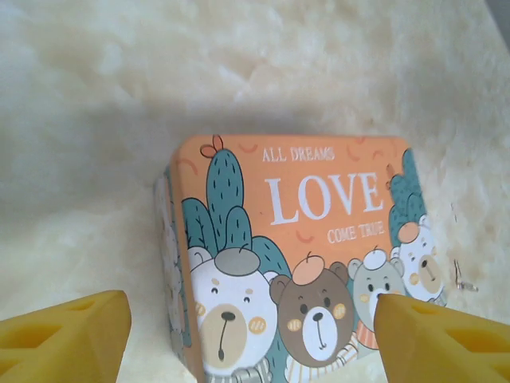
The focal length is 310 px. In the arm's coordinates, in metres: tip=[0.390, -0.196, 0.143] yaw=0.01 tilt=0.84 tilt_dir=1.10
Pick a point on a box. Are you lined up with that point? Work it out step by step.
Box: at (288, 231)
Going straight down, the gripper lands at: (197, 299)
Offset right in the image ≈ 0.047 m
Offset up in the image ≈ 0.033 m
Image right, in the arm's axes = (cos(yaw), sin(yaw)) = (cos(0.01), sin(0.01)) = (1.000, 0.010)
Image up, in the arm's axes = (-sin(yaw), cos(yaw)) = (-0.010, 1.000)
Move = offset right × image right + offset up × image up = 0.047 × (1.000, 0.010) + 0.033 × (-0.010, 1.000) = (0.047, 0.033) m
Target = tip + move = (0.390, -0.196) + (0.047, 0.033) = (0.437, -0.163) m
Distance to move = √(0.047² + 0.033²) = 0.057 m
Lined up (within 0.02 m)? 0.057 ≥ 0.02, so no
